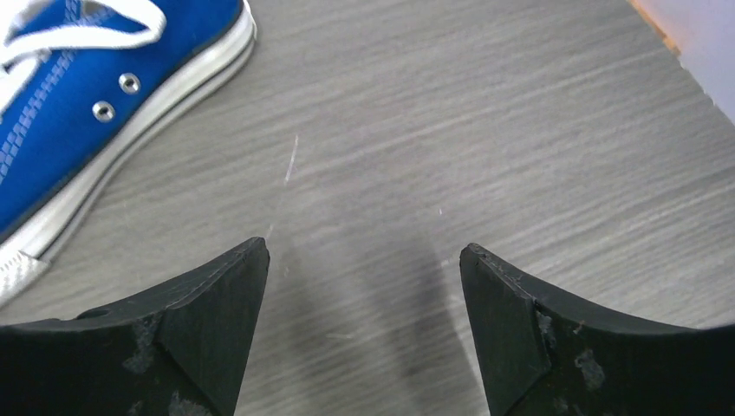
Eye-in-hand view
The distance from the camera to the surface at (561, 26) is 9.6 inches.
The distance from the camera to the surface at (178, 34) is 7.1 inches.
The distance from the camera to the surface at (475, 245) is 5.6 inches.
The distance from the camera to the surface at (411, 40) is 9.4 inches.
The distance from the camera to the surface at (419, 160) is 8.1 inches.
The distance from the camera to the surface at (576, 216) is 7.6 inches.
